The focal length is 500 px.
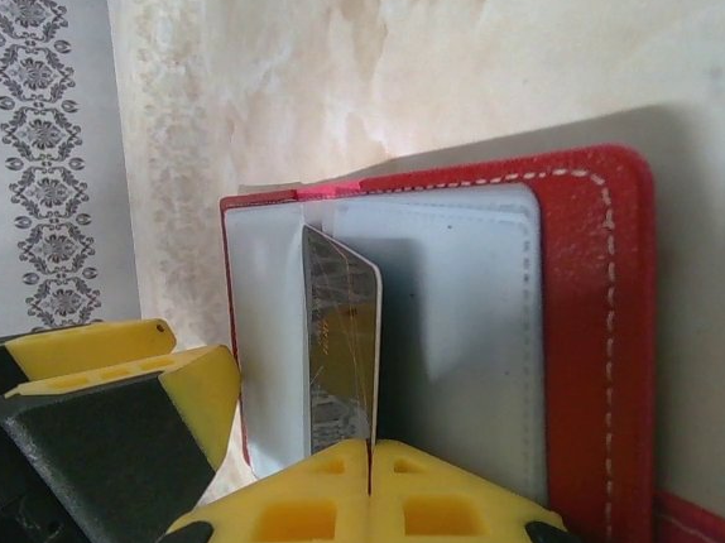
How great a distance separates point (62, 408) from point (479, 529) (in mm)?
106

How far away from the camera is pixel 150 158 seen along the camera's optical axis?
0.359 m

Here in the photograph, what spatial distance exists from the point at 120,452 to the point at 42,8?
54.9cm

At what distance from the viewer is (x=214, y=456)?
0.487 feet

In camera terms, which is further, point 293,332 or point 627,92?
point 293,332

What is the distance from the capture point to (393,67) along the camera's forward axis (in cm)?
9.7

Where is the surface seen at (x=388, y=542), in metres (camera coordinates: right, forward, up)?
(0.003, 0.059, -0.033)

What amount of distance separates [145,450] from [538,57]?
0.133 meters

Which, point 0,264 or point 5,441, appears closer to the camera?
point 5,441

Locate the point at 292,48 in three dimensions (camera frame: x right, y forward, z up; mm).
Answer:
(-19, 135, 60)

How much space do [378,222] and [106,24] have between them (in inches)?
22.69

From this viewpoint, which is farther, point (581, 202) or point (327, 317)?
point (327, 317)

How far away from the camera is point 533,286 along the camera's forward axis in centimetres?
6.3

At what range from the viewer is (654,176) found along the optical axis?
56mm

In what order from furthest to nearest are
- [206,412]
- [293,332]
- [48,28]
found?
[48,28], [206,412], [293,332]

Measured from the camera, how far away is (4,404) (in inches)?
4.97

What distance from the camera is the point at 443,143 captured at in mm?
87

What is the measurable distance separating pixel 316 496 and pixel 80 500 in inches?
3.45

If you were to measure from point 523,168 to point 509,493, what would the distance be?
45 millimetres

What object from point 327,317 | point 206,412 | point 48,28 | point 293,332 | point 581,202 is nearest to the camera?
point 581,202

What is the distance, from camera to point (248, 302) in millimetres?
156

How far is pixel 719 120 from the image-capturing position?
5.0 centimetres

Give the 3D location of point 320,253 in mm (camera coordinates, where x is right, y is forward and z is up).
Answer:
(-9, 106, 4)
